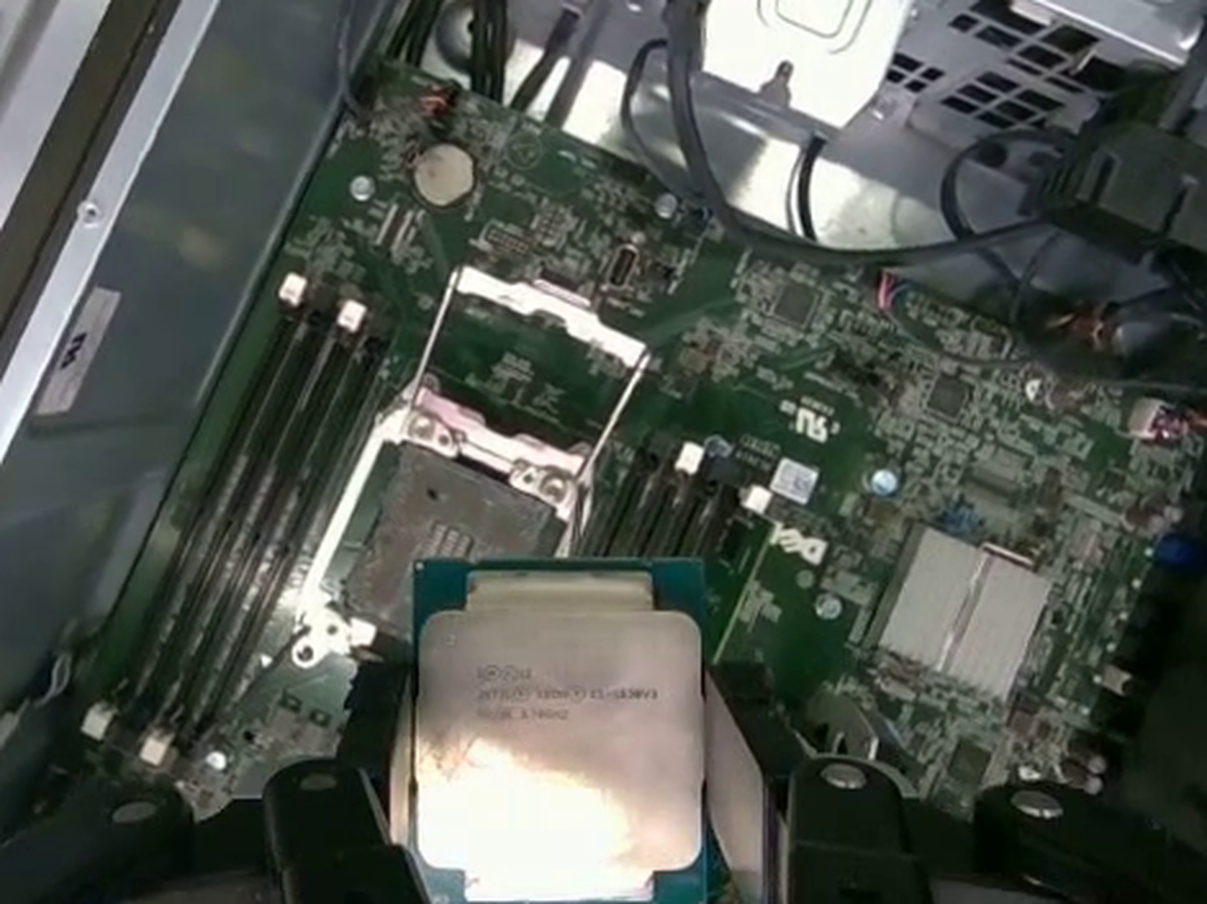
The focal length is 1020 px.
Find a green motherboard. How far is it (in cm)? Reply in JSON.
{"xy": [923, 527], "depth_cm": 32.1}
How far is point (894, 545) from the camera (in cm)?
33.0
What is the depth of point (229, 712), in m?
0.327
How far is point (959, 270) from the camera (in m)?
0.347
